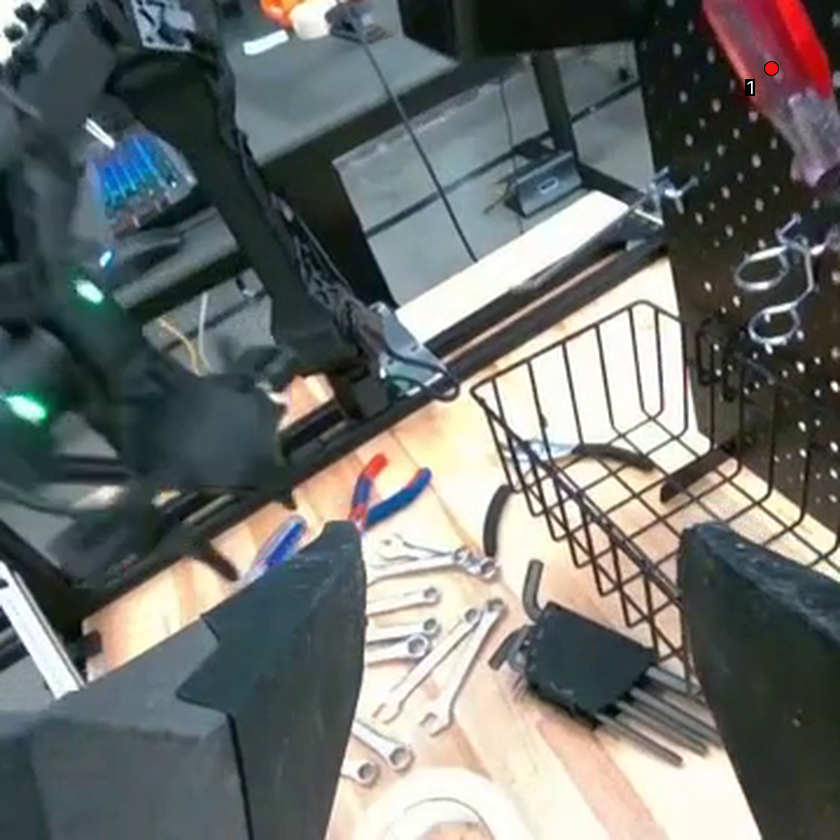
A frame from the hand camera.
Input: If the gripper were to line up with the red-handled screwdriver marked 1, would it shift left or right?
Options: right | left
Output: right
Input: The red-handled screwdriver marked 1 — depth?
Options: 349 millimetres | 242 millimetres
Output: 242 millimetres
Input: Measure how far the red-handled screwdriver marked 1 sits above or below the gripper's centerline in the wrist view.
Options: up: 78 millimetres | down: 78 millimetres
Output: up: 78 millimetres
